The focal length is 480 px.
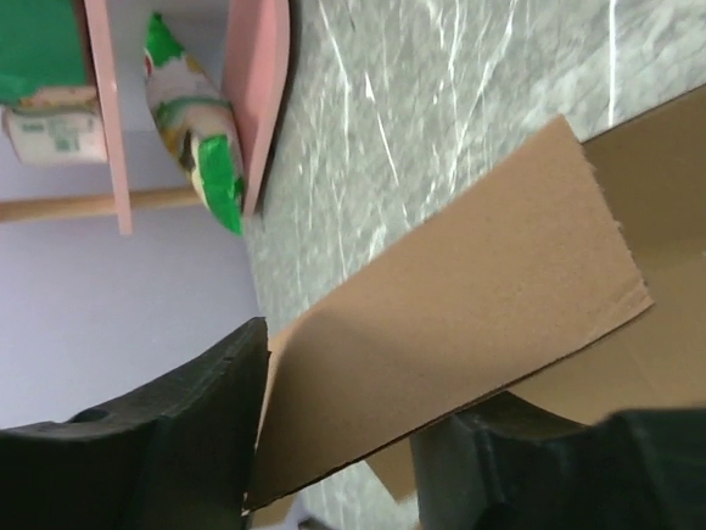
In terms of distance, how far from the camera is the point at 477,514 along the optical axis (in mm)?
60

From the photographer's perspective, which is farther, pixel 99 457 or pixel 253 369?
pixel 253 369

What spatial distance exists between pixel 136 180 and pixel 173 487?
2.834 ft

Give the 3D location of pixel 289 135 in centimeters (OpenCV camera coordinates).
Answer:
(-7.5, -15.1, 56.4)

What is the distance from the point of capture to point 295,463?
0.368 feet

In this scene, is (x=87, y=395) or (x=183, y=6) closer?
(x=183, y=6)

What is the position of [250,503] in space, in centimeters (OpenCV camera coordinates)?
(-2.6, 6.0, 11.8)

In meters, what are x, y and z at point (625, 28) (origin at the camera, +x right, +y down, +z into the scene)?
(0.111, -0.096, 0.196)

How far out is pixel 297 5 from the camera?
19.19 inches

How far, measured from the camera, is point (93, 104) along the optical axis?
0.546 m

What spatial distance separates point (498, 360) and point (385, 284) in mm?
37

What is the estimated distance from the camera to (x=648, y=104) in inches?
7.54

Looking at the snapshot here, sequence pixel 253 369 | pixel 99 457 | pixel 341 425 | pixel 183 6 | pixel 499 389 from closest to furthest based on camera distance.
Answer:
pixel 99 457, pixel 499 389, pixel 341 425, pixel 253 369, pixel 183 6

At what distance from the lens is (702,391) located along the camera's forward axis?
0.595ft

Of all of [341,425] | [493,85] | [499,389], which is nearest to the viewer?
[499,389]

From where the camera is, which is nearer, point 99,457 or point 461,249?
point 99,457

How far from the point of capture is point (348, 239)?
457 mm

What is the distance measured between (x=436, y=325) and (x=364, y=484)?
18.64 inches

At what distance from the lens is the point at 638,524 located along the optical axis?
1.28 inches

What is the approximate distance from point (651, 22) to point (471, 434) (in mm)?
197

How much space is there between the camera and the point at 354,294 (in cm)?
11.9

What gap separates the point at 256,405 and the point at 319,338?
26 millimetres

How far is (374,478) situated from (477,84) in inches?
15.32
